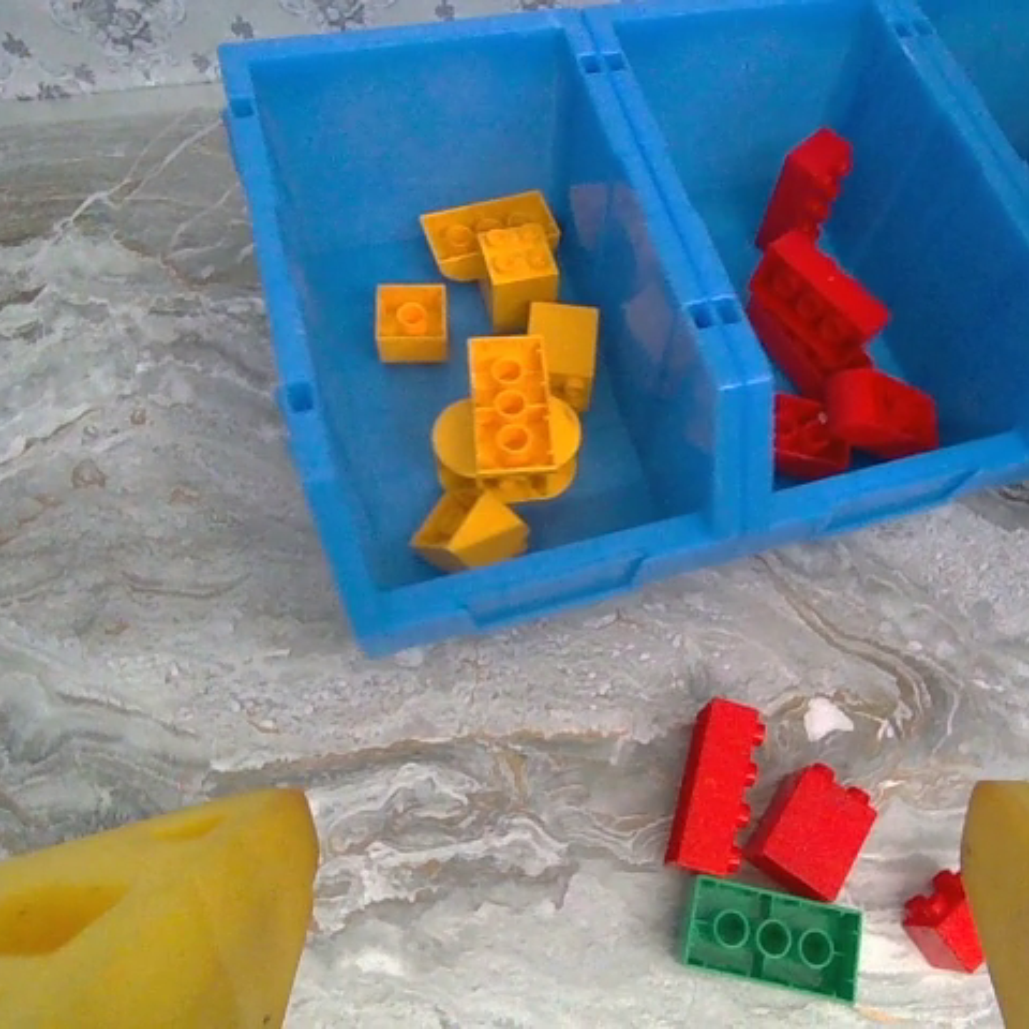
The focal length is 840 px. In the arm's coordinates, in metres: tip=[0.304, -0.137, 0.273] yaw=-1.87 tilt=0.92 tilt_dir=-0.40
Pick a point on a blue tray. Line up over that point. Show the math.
Blue tray: at (616, 91)
Going straight down, the gripper lands at: (549, 909)
Error right in the picture: about 0.011 m
Error up in the picture: about 0.302 m
Picture right, in the arm's axes = (cos(yaw), sin(yaw)) = (cos(-1.87), sin(-1.87)) = (-0.295, -0.956)
Picture up, in the arm's axes = (-sin(yaw), cos(yaw)) = (0.956, -0.295)
Move = error right * picture right + error up * picture up = 0.011 * (-0.295, -0.956) + 0.302 * (0.956, -0.295) = (0.285, -0.100) m
Goal = tip + move = (0.304, -0.137) + (0.285, -0.100) = (0.589, -0.237) m
Distance to move = sqrt(0.285^2 + (-0.100)^2) = 0.302 m
Lined up before moving (within 0.02 m)? 0.302 >= 0.02, so no
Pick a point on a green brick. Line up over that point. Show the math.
Green brick: at (744, 931)
Going straight down, the gripper lands at: (549, 909)
Error right in the picture: about 0.072 m
Error up in the picture: about -0.008 m
Picture right, in the arm's axes = (cos(yaw), sin(yaw)) = (cos(-1.87), sin(-1.87)) = (-0.295, -0.956)
Picture up, in the arm's axes = (-sin(yaw), cos(yaw)) = (0.956, -0.295)
Move = error right * picture right + error up * picture up = 0.072 * (-0.295, -0.956) + (-0.008) * (0.956, -0.295) = (-0.029, -0.066) m
Goal = tip + move = (0.304, -0.137) + (-0.029, -0.066) = (0.275, -0.203) m
Distance to move = sqrt((-0.029)^2 + (-0.066)^2) = 0.072 m
Lined up before moving (within 0.02 m)? 0.072 >= 0.02, so no
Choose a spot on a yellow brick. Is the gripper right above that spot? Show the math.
Yellow brick: at (519, 262)
Going straight down, the gripper lands at: (549, 909)
Error right in the picture: about -0.026 m
Error up in the picture: about 0.271 m
Picture right, in the arm's axes = (cos(yaw), sin(yaw)) = (cos(-1.87), sin(-1.87)) = (-0.295, -0.956)
Picture up, in the arm's axes = (-sin(yaw), cos(yaw)) = (0.956, -0.295)
Move = error right * picture right + error up * picture up = -0.026 * (-0.295, -0.956) + 0.271 * (0.956, -0.295) = (0.267, -0.055) m
Goal = tip + move = (0.304, -0.137) + (0.267, -0.055) = (0.571, -0.192) m
Distance to move = sqrt(0.267^2 + (-0.055)^2) = 0.273 m
Lined up (within 0.02 m)? 0.273 >= 0.02, so no
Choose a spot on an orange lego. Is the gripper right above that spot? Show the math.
Orange lego: at (410, 311)
Going straight down, the gripper lands at: (549, 909)
Error right in the picture: about -0.077 m
Error up in the picture: about 0.253 m
Picture right, in the arm's axes = (cos(yaw), sin(yaw)) = (cos(-1.87), sin(-1.87)) = (-0.295, -0.956)
Picture up, in the arm's axes = (-sin(yaw), cos(yaw)) = (0.956, -0.295)
Move = error right * picture right + error up * picture up = -0.077 * (-0.295, -0.956) + 0.253 * (0.956, -0.295) = (0.265, -0.001) m
Goal = tip + move = (0.304, -0.137) + (0.265, -0.001) = (0.569, -0.138) m
Distance to move = sqrt(0.265^2 + (-0.001)^2) = 0.265 m
Lined up (within 0.02 m)? 0.265 >= 0.02, so no
